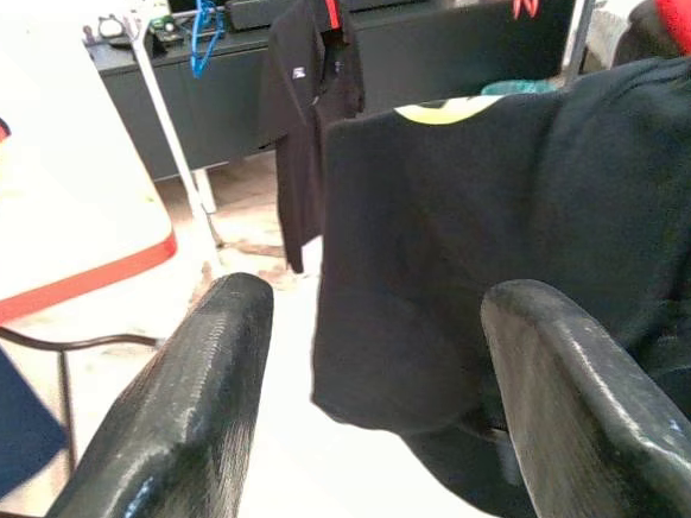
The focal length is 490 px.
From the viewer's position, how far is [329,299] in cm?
35.7

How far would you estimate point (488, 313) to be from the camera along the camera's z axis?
0.327 feet

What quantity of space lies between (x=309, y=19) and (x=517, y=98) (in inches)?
35.53

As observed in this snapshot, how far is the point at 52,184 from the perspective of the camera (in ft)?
1.272

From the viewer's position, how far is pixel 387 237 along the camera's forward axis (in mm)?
318

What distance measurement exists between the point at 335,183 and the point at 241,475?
0.254 m

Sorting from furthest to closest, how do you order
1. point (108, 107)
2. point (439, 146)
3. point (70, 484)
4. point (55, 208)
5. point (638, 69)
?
point (108, 107) → point (55, 208) → point (439, 146) → point (638, 69) → point (70, 484)

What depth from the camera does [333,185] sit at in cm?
31.4

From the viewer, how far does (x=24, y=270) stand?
29.8 centimetres

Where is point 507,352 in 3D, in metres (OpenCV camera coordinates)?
(0.030, 0.018, 0.090)

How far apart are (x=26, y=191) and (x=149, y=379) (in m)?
0.397

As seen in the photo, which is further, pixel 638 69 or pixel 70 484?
pixel 638 69

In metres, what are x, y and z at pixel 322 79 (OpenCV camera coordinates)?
(-0.053, -0.420, 1.125)

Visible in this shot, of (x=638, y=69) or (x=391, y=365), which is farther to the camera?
(x=391, y=365)

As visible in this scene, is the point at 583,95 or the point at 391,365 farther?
the point at 391,365

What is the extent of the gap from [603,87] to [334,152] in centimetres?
15.4

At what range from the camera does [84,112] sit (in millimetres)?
515

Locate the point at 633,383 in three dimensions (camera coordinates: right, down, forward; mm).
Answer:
(38, 16, 62)

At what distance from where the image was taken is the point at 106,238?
31.9cm

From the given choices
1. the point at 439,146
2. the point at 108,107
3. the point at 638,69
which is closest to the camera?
the point at 638,69

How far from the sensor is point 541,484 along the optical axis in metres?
0.075

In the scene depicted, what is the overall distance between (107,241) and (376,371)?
0.705ft

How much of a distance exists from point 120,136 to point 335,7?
76.8 cm
